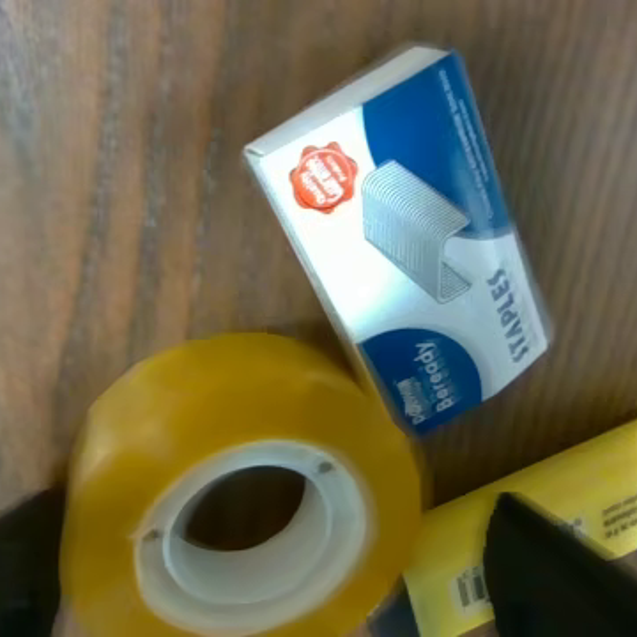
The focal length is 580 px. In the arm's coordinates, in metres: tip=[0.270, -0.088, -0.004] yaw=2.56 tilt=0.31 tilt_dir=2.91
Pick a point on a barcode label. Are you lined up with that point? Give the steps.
Barcode label: pixel (469, 586)
Spot straight below the gripper: (250, 487)
Error right in the picture ~ 0.039 m
Error up in the picture ~ -0.019 m
Picture right, in the arm's axes = (cos(yaw), sin(yaw)) = (cos(2.56), sin(2.56)) = (-0.836, 0.549)
Picture up, in the arm's axes = (-sin(yaw), cos(yaw)) = (-0.549, -0.836)
Move = error right * picture right + error up * picture up = 0.039 * (-0.836, 0.549) + (-0.019) * (-0.549, -0.836) = (-0.022, 0.037) m
New position = tip + move = (0.270, -0.088) + (-0.022, 0.037) = (0.248, -0.051) m
Length of the move = sqrt((-0.022)**2 + 0.037**2) = 0.043 m
Lined up (within 0.02 m)? 0.043 >= 0.02, so no
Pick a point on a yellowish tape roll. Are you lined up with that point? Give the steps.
Yellowish tape roll: pixel (237, 404)
Spot straight below the gripper: (250, 487)
Error right in the picture ~ -0.005 m
Error up in the picture ~ 0.026 m
Picture right, in the arm's axes = (cos(yaw), sin(yaw)) = (cos(2.56), sin(2.56)) = (-0.836, 0.549)
Picture up, in the arm's axes = (-sin(yaw), cos(yaw)) = (-0.549, -0.836)
Move = error right * picture right + error up * picture up = -0.005 * (-0.836, 0.549) + 0.026 * (-0.549, -0.836) = (-0.010, -0.024) m
New position = tip + move = (0.270, -0.088) + (-0.010, -0.024) = (0.260, -0.112) m
Length of the move = sqrt((-0.010)**2 + (-0.024)**2) = 0.026 m
Lined up (within 0.02 m)? 0.026 >= 0.02, so no
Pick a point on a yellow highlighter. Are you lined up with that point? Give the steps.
Yellow highlighter: pixel (630, 485)
Spot straight below the gripper: (250, 487)
Error right in the picture ~ 0.073 m
Error up in the picture ~ -0.004 m
Picture right, in the arm's axes = (cos(yaw), sin(yaw)) = (cos(2.56), sin(2.56)) = (-0.836, 0.549)
Picture up, in the arm's axes = (-sin(yaw), cos(yaw)) = (-0.549, -0.836)
Move = error right * picture right + error up * picture up = 0.073 * (-0.836, 0.549) + (-0.004) * (-0.549, -0.836) = (-0.059, 0.043) m
New position = tip + move = (0.270, -0.088) + (-0.059, 0.043) = (0.211, -0.045) m
Length of the move = sqrt((-0.059)**2 + 0.043**2) = 0.073 m
Lined up (within 0.02 m)? 0.073 >= 0.02, so no
